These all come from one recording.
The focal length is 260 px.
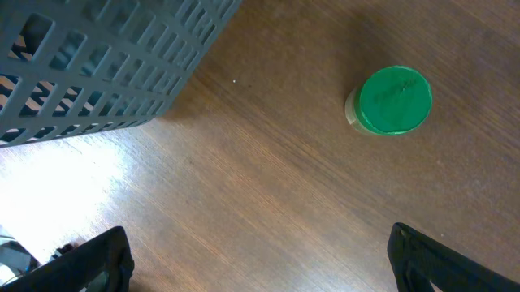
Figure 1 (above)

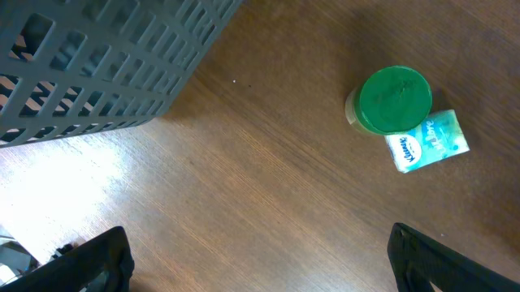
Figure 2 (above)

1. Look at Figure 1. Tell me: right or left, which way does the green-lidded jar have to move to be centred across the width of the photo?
left
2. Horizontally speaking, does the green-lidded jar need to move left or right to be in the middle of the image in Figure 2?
left
